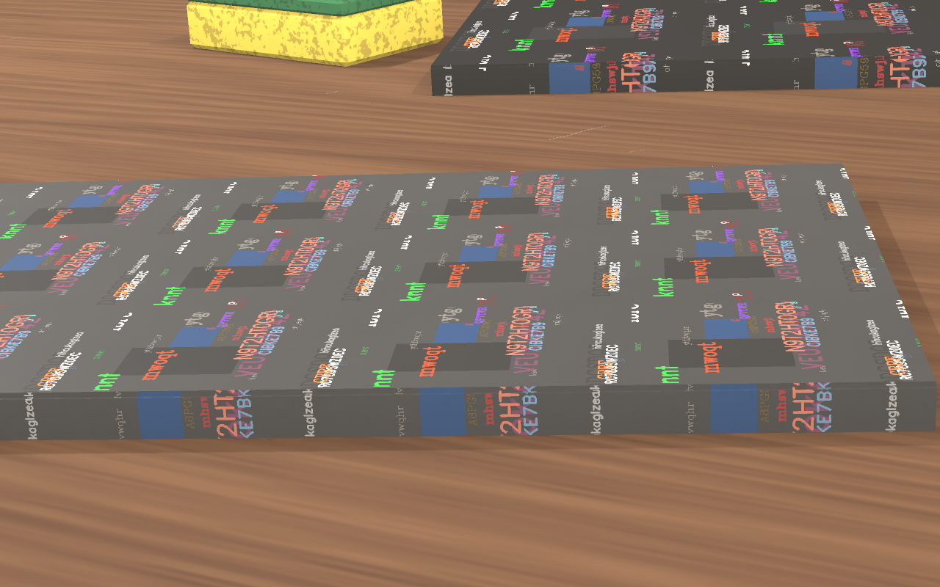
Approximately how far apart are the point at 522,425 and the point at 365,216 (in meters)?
0.129

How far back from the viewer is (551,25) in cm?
70.0

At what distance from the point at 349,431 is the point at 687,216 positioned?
133mm

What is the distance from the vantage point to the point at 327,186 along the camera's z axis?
48.9 cm

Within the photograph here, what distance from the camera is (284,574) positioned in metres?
0.294

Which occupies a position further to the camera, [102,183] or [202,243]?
[102,183]

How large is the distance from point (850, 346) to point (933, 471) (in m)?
0.041

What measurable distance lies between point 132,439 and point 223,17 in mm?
405

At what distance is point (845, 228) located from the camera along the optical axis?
1.408 ft

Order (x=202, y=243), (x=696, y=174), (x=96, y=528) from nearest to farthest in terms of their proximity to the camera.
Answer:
(x=96, y=528), (x=202, y=243), (x=696, y=174)

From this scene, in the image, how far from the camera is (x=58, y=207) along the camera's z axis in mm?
482

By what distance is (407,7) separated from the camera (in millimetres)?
714

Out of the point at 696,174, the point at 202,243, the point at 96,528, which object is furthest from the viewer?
the point at 696,174

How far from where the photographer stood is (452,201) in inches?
18.45

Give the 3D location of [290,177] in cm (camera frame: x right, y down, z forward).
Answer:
(-4.9, -3.2, 50.0)

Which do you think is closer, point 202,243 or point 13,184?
point 202,243

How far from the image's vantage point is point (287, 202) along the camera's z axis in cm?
47.5

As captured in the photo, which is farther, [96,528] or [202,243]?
[202,243]

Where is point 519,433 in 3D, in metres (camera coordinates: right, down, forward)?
(0.009, 0.026, 0.344)

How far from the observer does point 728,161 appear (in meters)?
0.532

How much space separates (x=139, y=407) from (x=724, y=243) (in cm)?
14.7

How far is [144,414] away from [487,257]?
0.103 meters

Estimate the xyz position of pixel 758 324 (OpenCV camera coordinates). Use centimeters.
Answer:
(5.9, 0.6, 36.8)
